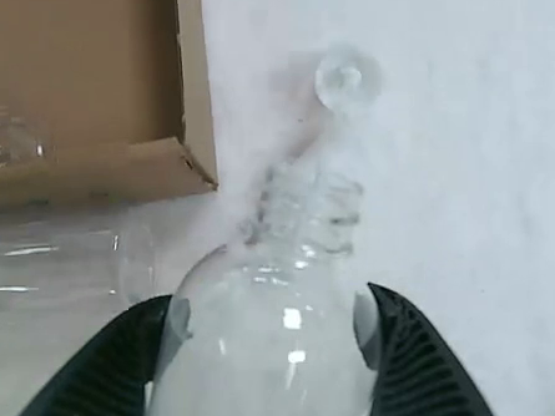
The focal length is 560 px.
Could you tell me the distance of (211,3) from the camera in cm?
23.9

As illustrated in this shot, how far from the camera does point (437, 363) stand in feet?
0.332

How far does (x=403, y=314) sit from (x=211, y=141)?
0.121 m

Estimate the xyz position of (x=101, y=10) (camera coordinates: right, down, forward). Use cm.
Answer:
(-7.6, -8.5, 24.4)

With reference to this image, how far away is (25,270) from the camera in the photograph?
8.89 inches

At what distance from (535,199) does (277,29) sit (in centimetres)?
12.2

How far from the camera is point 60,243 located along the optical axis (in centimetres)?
22.6

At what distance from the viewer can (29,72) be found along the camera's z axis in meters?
0.241

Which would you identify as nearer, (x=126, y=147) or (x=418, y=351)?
(x=418, y=351)

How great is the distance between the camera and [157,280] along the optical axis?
0.219m

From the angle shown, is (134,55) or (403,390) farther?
(134,55)

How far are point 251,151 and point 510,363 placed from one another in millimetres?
123

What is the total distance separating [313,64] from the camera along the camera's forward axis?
228 millimetres

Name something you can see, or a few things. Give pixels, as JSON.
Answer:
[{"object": "topless clear bottle", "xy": [268, 399]}]

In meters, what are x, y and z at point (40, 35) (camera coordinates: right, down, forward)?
(-0.102, -0.075, 0.244)

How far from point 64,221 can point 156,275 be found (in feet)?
0.148

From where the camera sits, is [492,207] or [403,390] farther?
[492,207]

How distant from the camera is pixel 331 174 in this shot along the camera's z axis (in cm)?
21.5
